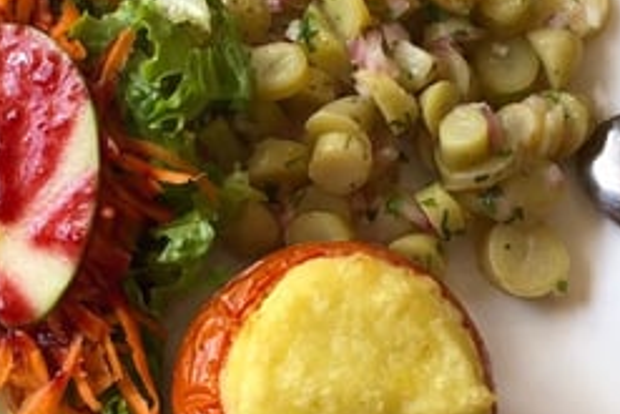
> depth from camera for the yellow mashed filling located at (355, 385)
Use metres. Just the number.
0.465
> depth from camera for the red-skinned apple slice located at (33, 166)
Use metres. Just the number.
0.499
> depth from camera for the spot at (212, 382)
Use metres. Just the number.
0.478
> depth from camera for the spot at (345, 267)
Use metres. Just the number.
0.478
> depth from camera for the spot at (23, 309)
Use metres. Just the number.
0.488
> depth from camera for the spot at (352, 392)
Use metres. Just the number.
0.465
